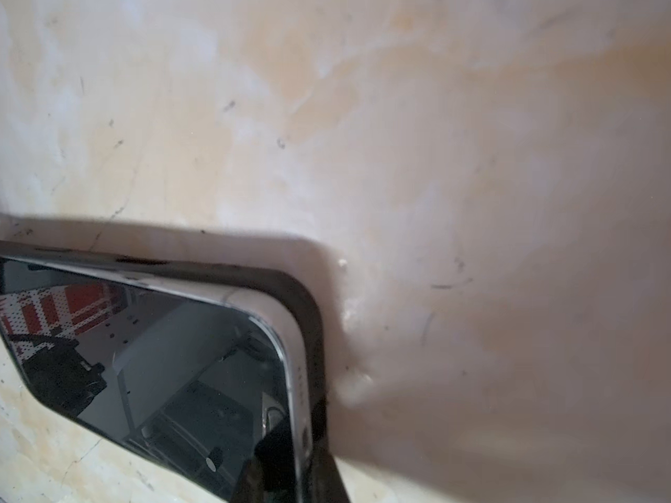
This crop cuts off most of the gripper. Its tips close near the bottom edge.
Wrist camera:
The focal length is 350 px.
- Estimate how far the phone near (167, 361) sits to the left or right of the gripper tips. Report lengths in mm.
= 32 left
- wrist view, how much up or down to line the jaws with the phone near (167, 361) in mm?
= 26 up
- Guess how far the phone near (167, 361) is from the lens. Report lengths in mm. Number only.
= 97
